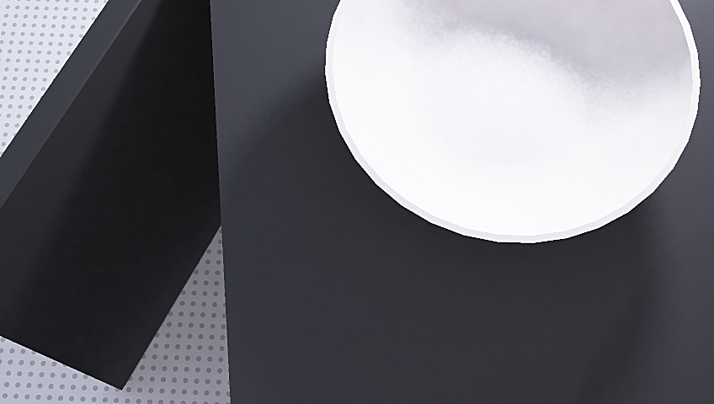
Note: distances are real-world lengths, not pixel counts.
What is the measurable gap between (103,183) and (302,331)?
0.552 ft

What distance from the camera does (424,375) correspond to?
1.248 ft

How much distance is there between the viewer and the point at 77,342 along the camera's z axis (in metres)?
0.564

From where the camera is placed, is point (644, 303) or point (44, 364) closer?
point (644, 303)

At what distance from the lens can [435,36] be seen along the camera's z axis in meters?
0.424

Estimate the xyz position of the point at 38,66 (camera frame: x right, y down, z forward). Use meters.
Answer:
(-0.271, -0.116, 0.783)

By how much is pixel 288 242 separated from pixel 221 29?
0.109m

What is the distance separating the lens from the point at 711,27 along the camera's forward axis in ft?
1.407

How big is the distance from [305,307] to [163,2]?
177mm

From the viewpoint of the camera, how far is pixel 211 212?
0.697 meters

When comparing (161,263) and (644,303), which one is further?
(161,263)

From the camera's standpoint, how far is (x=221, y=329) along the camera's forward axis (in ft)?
2.335

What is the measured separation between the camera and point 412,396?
0.378 meters

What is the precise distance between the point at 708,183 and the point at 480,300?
0.115 metres

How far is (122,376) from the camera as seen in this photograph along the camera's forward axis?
0.681 meters

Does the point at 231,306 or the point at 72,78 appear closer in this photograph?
the point at 231,306

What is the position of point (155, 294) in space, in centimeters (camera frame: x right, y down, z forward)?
(-14.5, 6.6, 66.2)

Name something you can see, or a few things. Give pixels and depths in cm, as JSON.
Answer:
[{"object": "bowl", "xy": [514, 108], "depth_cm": 41.3}]
